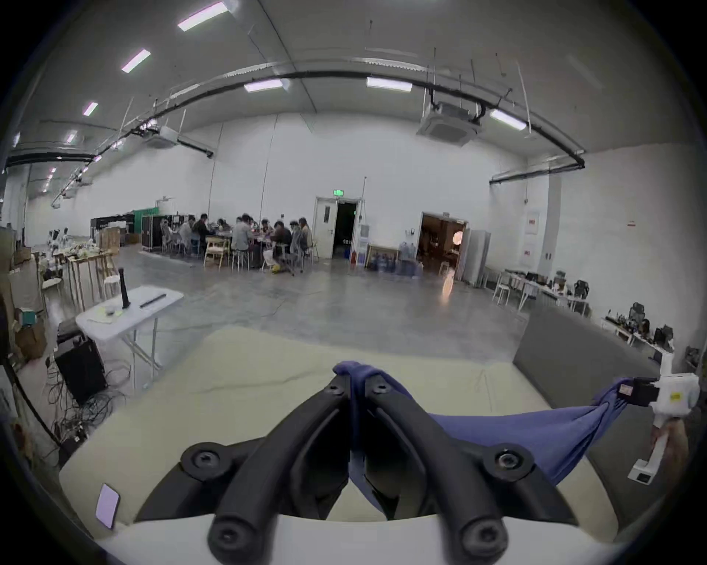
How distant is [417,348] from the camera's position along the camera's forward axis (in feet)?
7.549

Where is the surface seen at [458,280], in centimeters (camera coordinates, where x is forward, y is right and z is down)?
(656.3, 356.6, -7.9)

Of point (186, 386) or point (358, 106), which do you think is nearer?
point (186, 386)

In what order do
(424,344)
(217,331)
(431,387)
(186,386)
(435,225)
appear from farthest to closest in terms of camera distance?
(435,225), (424,344), (217,331), (431,387), (186,386)

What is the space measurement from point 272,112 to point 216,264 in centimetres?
576.9

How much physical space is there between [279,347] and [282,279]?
3.261 meters

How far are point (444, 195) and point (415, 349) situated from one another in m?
5.794

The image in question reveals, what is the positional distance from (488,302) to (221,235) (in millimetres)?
6860

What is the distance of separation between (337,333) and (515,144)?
26.752 feet

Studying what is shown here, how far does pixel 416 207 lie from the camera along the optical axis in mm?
6307

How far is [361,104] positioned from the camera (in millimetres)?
4997

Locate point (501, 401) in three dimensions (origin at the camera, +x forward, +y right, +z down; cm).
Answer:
(77.5, 74.6, 60.1)

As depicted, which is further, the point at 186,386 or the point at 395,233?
the point at 395,233

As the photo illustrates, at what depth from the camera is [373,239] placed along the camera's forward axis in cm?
664.9

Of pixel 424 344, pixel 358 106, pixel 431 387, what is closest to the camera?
pixel 431 387

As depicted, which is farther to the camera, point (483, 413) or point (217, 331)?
point (217, 331)

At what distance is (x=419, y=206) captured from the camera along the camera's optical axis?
6296mm

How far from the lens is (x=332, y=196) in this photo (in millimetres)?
6363

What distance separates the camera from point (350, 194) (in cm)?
632.0

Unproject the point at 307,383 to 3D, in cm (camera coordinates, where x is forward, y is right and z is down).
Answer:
(85.4, -20.8, 44.9)

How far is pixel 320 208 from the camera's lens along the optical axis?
6548 mm

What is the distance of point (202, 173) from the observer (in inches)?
242.94

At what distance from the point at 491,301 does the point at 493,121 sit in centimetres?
534.6
